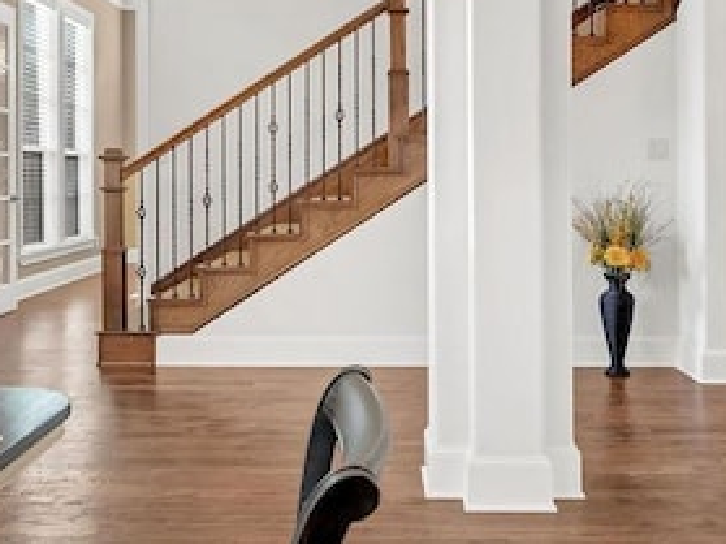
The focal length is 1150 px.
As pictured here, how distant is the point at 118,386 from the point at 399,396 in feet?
4.73

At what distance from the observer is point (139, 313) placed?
23.7ft

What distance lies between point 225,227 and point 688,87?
9.94 feet

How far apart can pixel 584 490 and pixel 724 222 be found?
2.62m

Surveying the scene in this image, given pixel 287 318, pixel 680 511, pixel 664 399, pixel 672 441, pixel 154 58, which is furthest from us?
pixel 154 58

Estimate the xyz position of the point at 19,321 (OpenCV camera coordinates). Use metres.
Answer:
(-2.51, 0.36, 8.24)

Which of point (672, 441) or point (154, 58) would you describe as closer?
point (672, 441)

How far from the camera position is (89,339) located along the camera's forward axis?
7.40 m

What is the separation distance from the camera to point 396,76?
21.8 ft

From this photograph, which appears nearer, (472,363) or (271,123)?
(472,363)

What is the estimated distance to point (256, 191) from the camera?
25.5 feet

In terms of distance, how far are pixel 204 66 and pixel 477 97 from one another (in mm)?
4488

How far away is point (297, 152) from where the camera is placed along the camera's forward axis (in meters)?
7.85

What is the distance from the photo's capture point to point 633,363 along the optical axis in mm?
6618

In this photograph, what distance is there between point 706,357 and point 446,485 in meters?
2.70

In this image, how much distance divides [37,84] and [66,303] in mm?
2191

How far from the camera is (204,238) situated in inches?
311

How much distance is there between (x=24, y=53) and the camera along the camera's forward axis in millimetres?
9861

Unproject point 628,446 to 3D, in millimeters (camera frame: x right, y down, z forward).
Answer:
(1021, 677, 4641)

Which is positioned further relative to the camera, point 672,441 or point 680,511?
point 672,441

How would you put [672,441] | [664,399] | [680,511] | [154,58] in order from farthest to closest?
[154,58] → [664,399] → [672,441] → [680,511]

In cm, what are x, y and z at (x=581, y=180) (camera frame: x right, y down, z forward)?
(118, -50, 645)

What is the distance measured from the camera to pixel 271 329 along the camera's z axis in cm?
663
